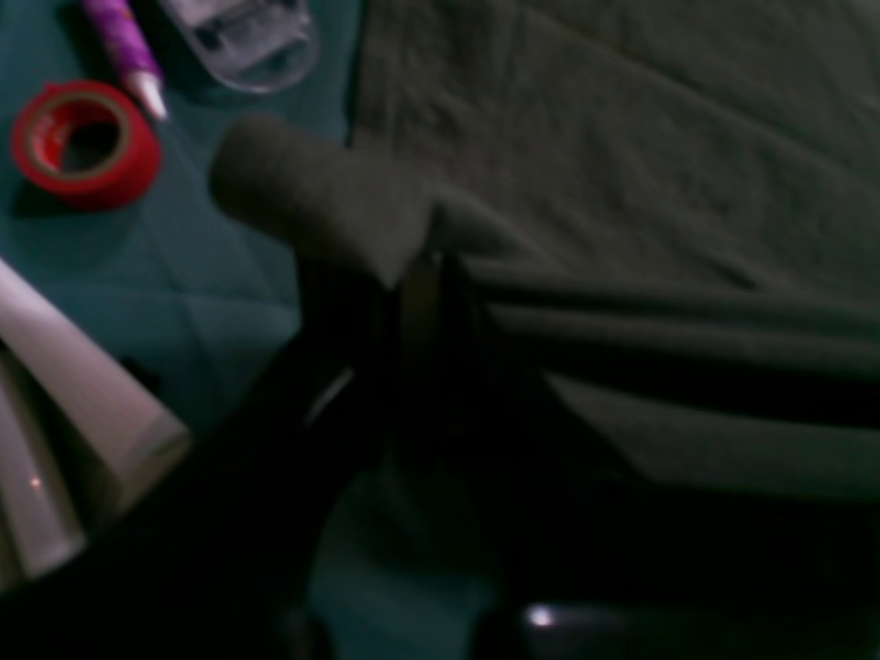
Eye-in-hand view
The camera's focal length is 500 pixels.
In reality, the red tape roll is 0.052 m wide.
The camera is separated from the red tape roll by 0.187 m.
